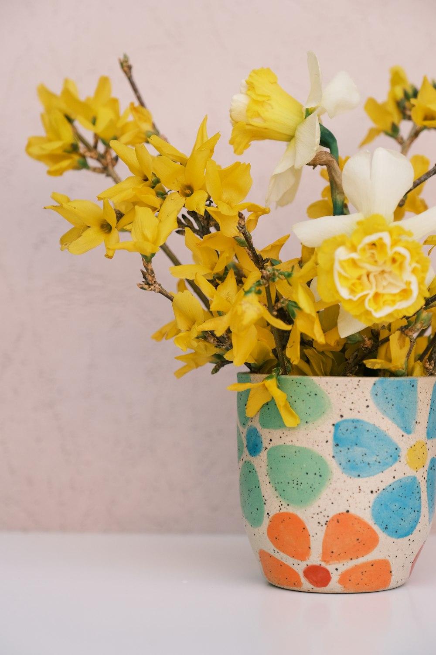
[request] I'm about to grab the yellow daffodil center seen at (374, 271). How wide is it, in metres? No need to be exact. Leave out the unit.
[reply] 0.05
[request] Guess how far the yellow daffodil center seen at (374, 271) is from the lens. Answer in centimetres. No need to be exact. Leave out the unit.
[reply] 43
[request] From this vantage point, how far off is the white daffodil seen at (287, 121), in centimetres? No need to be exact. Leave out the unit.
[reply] 49
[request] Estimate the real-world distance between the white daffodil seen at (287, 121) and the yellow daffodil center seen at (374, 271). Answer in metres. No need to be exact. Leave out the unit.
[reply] 0.10
